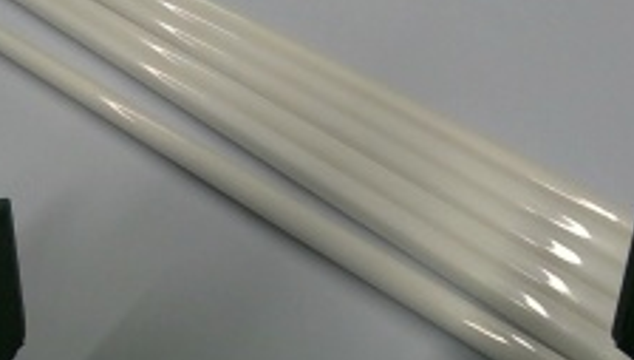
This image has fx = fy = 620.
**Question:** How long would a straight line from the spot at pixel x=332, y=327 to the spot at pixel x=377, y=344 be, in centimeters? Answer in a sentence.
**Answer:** The Euclidean distance from the spot at pixel x=332, y=327 to the spot at pixel x=377, y=344 measures 0.9 cm.

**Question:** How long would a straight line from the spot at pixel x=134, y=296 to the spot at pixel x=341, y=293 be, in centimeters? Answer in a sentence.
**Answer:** The Euclidean distance from the spot at pixel x=134, y=296 to the spot at pixel x=341, y=293 measures 4.0 cm.

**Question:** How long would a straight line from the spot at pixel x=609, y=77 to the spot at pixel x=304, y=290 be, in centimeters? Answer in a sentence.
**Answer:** The Euclidean distance from the spot at pixel x=609, y=77 to the spot at pixel x=304, y=290 measures 10.2 cm.

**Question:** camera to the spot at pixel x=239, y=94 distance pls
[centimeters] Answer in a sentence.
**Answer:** The camera sees the spot at pixel x=239, y=94 at a depth of 14.0 cm.

